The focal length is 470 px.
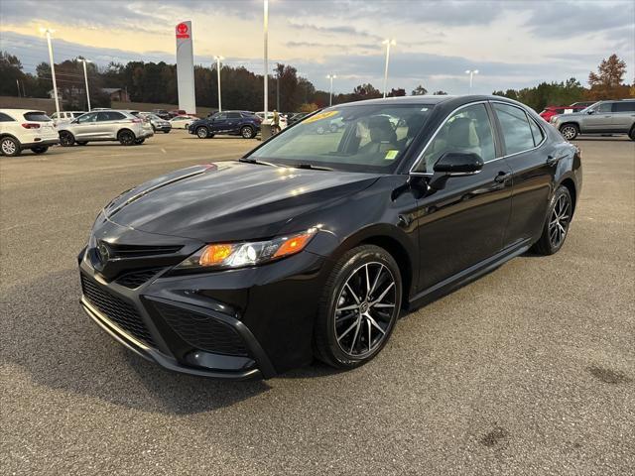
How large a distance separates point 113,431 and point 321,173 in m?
1.87

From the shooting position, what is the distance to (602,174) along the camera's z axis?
11508 mm

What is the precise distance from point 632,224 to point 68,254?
7.12 meters

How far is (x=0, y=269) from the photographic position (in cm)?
449

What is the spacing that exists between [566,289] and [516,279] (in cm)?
41

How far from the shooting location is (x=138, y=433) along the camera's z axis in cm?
225

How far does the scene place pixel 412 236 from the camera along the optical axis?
290cm

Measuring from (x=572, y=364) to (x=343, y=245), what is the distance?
166 cm

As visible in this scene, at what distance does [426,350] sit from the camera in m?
3.03

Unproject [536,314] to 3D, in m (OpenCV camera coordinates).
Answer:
(1.67, 0.59, 3.57)

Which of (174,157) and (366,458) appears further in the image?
(174,157)

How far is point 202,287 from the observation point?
2207 millimetres

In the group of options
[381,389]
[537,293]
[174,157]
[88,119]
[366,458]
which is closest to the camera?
[366,458]

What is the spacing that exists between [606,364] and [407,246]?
4.67 ft

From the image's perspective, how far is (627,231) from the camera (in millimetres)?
6043

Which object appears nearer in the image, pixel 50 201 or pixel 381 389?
pixel 381 389

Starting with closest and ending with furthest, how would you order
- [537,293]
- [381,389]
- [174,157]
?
1. [381,389]
2. [537,293]
3. [174,157]

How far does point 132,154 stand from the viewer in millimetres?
17078

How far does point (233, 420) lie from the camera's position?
7.70 ft

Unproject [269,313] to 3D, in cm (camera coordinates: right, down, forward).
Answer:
(-23, 37, 226)

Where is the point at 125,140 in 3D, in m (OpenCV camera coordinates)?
(-8.98, -4.57, 21.89)

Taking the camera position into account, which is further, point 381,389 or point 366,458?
point 381,389

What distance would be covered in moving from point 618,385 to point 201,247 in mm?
2433
